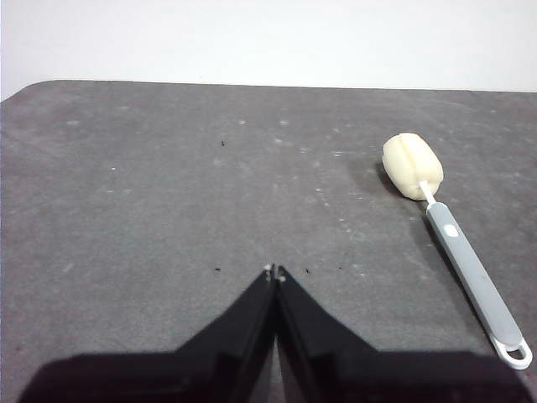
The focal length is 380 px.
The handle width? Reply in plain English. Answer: The real-world width of the handle is close to 2.0cm.
